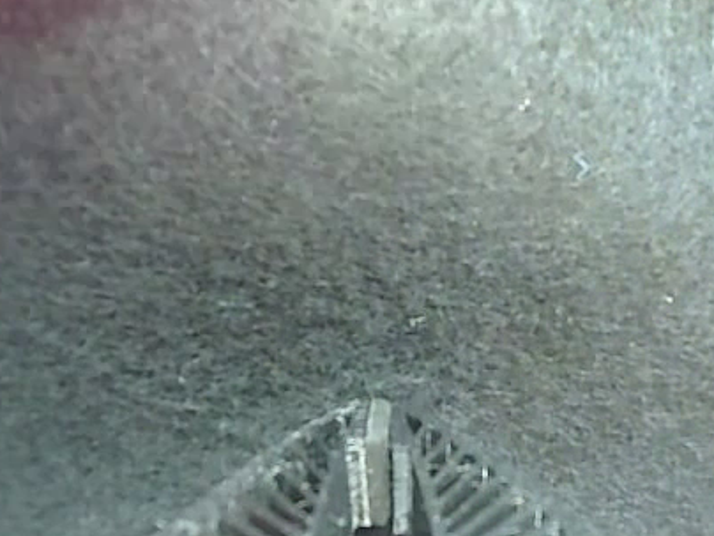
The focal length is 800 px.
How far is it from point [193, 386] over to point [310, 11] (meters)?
0.07 m
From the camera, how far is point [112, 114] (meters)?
0.13 m
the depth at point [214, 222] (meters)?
0.14 m
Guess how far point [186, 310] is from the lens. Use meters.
0.14 m
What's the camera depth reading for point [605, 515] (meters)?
0.14 m
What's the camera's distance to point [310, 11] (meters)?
0.14 m
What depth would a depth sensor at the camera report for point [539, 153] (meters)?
0.14 m
